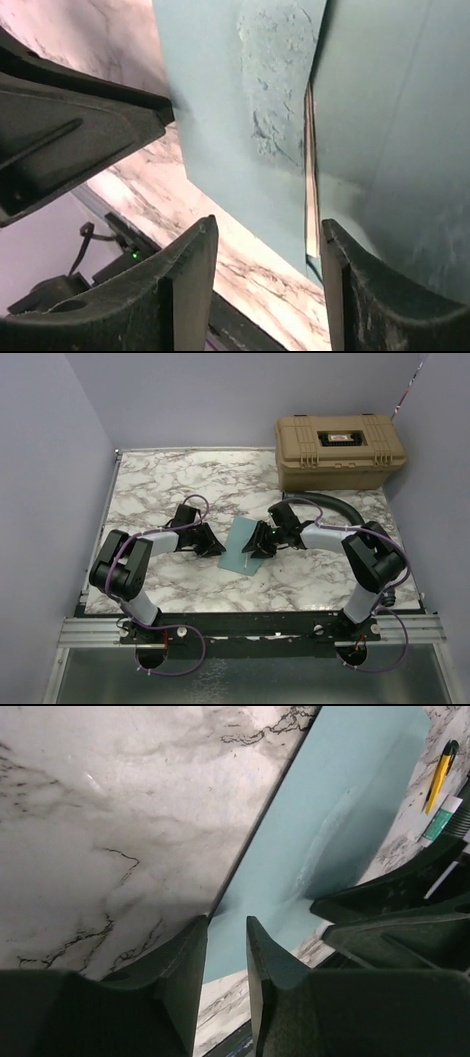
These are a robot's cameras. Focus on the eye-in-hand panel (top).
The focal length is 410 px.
The lateral shift required before the jaws line up with the envelope near <446, 110> is 4.6 cm right.
The lateral move that lines the hand up with the letter near <312, 176> is 1.7 cm right.
